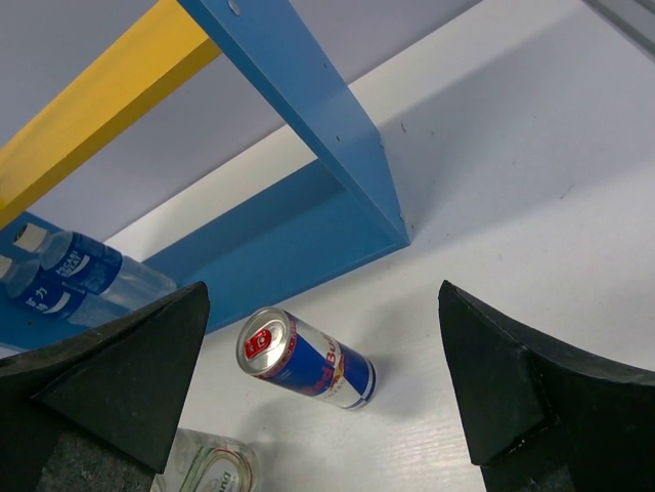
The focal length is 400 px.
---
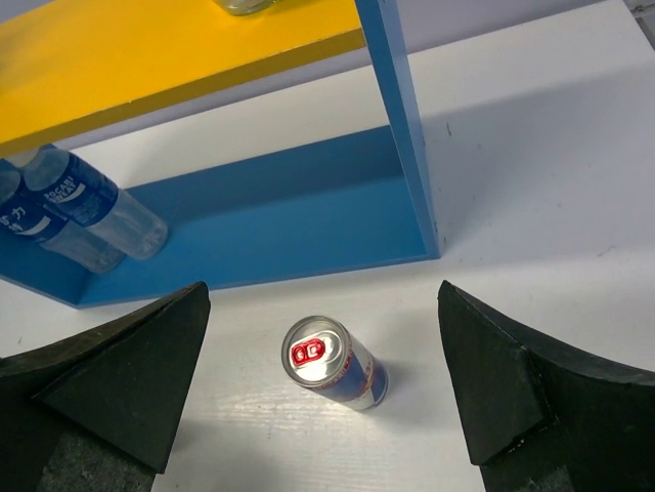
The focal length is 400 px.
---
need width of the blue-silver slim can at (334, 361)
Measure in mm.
48mm
